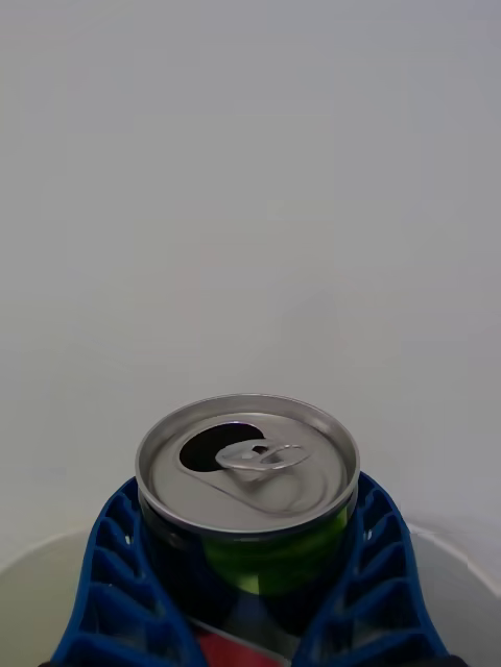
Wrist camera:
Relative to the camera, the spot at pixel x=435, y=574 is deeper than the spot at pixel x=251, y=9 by 6.3 centimetres.
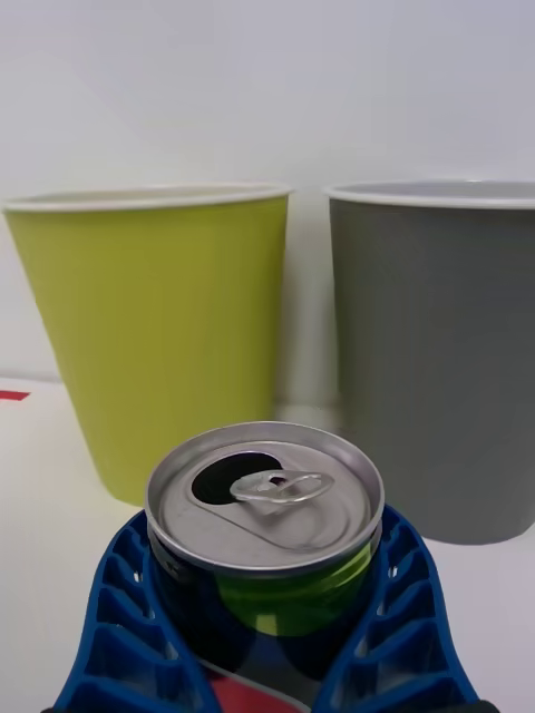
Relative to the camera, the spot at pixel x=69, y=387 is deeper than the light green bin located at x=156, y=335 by 5.3 centimetres.
